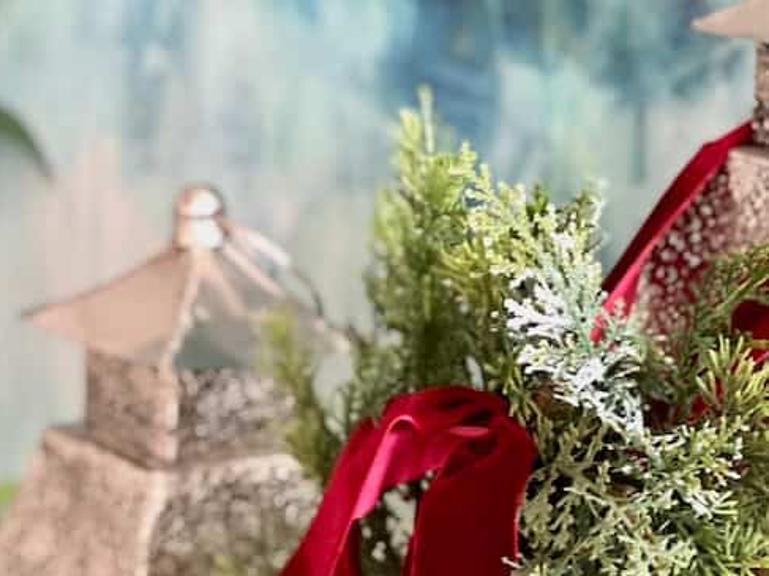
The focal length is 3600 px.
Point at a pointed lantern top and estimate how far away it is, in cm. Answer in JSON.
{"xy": [187, 295], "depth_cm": 135.4}
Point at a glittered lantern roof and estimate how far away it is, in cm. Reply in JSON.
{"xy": [149, 475], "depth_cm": 135.2}
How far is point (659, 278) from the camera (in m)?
1.225
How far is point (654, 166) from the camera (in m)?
1.447
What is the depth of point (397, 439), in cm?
116.7
